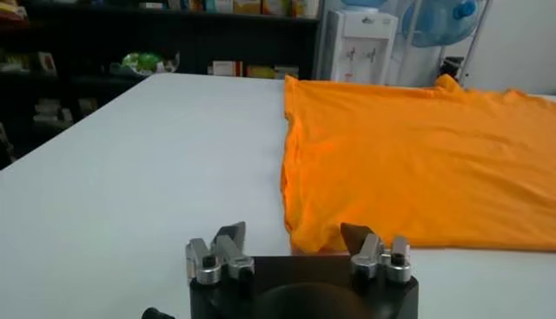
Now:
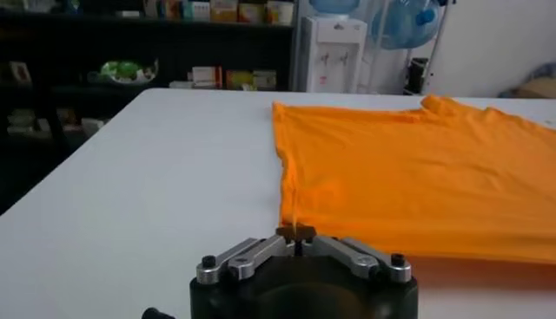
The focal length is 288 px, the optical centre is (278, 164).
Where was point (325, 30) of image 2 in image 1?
[352, 24]
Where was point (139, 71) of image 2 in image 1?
[159, 63]
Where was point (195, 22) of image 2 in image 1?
[218, 14]
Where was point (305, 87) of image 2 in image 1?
hidden
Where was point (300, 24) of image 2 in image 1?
[325, 18]
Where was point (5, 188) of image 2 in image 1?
hidden
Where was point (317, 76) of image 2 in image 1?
[342, 73]
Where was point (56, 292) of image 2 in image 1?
out of view
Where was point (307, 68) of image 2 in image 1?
[332, 64]
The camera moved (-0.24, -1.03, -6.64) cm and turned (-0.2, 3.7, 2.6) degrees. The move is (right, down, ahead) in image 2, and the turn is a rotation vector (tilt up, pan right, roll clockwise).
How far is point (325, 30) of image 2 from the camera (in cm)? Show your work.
In image 1: (352, 24)
Lens distortion: small
Without the rotation = (352, 24) rotated by (0.2, -3.7, -2.6) degrees = (326, 22)
Parallax in y = 22 − 30 = -8 px, too small to triangulate
Estimated depth ≈ 141.8 cm
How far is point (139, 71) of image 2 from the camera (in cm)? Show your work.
In image 1: (159, 63)
Lens distortion: small
Without the rotation = (159, 63) rotated by (0.2, -3.7, -2.6) degrees = (132, 65)
Parallax in x = 132 − 139 = -7 px, too small to triangulate
Estimated depth ≈ 156.7 cm
